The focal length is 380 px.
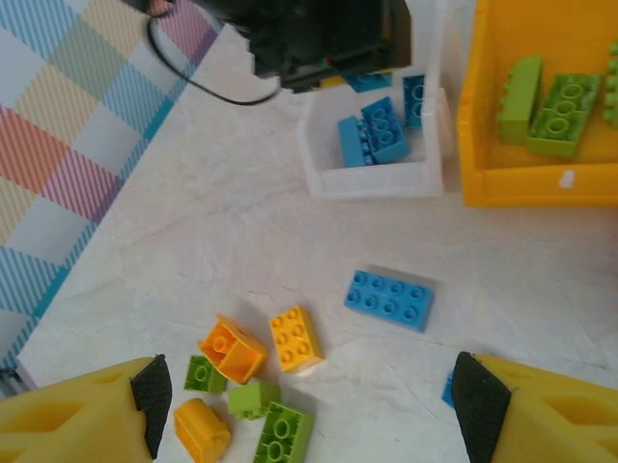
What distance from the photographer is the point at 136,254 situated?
1.671ft

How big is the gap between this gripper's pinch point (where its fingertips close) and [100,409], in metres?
0.05

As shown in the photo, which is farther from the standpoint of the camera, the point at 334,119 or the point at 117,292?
the point at 117,292

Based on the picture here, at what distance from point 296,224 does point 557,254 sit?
0.23 metres

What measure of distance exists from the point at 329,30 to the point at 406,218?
17.5cm

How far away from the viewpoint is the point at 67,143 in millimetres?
585

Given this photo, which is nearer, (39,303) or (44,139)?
(44,139)

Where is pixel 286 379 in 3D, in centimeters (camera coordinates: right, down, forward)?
(-1.6, 12.7, 32.6)

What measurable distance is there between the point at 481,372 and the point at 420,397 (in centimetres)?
21.6

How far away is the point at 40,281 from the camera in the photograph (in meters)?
0.60

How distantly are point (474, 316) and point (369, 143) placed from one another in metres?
0.18

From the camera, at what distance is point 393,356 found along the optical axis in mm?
291

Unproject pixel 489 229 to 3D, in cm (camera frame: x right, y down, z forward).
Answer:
(14.5, -0.3, 29.7)

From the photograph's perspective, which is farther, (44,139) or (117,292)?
(44,139)

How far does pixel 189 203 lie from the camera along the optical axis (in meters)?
0.50

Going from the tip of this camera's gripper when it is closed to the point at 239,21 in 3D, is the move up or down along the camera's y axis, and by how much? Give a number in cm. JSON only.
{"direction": "up", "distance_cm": 14.6}

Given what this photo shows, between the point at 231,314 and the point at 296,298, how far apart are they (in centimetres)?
7.7

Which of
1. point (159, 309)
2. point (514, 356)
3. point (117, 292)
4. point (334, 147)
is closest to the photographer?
point (514, 356)

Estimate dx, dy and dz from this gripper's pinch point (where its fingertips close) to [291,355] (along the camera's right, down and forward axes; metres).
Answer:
(-0.012, 0.066, 0.218)

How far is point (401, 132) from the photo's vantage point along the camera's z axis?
34.7 centimetres

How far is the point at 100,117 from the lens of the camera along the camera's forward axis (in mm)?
616

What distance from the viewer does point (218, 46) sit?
2.143 feet

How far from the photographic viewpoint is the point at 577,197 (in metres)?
0.24

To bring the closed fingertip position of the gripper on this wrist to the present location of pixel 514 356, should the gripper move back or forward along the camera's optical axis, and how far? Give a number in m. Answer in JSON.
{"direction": "forward", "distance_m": 0.160}

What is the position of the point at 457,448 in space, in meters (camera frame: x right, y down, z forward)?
(0.100, 0.141, 0.247)

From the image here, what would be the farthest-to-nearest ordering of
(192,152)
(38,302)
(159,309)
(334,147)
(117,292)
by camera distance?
(38,302)
(192,152)
(117,292)
(159,309)
(334,147)
